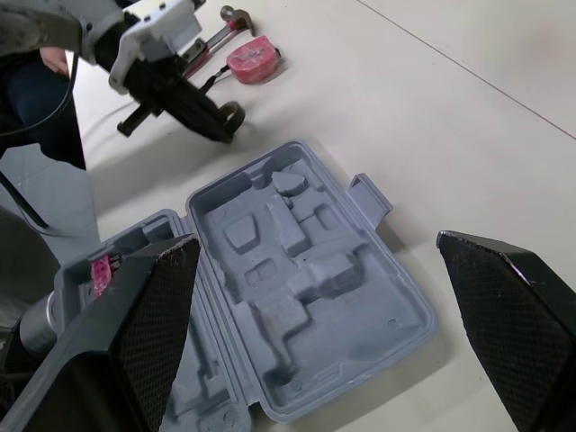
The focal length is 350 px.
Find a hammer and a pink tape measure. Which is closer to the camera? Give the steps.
Hammer: pixel (223, 32), depth ≈ 47.1 cm
Pink tape measure: pixel (253, 61), depth ≈ 40.5 cm
Compare the depths: 40.5 < 47.1
Answer: pink tape measure
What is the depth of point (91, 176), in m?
0.404
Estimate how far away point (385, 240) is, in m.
0.272
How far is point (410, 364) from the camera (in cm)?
22.2
